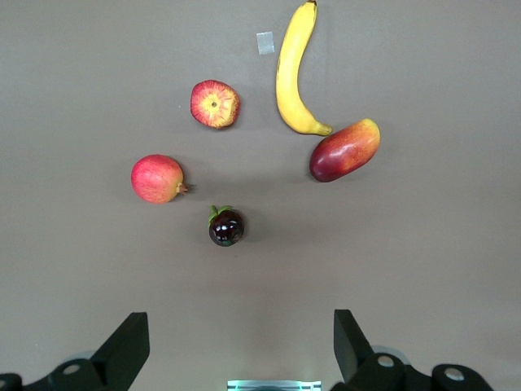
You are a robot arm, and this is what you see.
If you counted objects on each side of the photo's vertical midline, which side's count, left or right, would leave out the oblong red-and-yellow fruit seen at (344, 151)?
Left.

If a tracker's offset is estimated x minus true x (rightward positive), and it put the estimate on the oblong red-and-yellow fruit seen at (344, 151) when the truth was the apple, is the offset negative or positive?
Positive.

